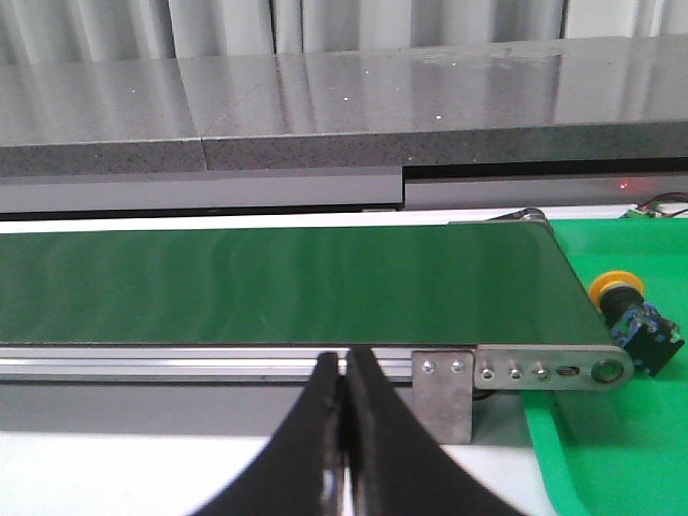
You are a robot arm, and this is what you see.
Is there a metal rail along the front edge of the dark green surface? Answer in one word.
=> Yes
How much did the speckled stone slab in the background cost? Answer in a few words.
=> The photo can't tell
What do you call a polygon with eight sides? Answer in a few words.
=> An octagon
distance camera the point at <456, 24>
Give it in m. Roughly is fine. Answer in JSON.
=> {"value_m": 1.09}
Guess how far the spot at <629, 312> is from the lens. Give it in m. Roughly is fine. Answer in JSON.
=> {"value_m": 0.36}
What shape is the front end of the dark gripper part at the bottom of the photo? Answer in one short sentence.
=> It narrows to a point, like a wedge.
